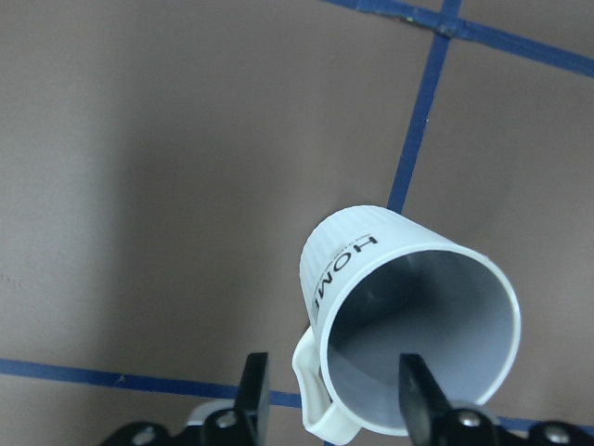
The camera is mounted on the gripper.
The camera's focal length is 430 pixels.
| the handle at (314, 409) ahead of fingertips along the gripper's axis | 4.6 cm |
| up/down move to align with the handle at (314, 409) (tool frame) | 3.8 cm down |
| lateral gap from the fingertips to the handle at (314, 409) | 0.5 cm to the left |
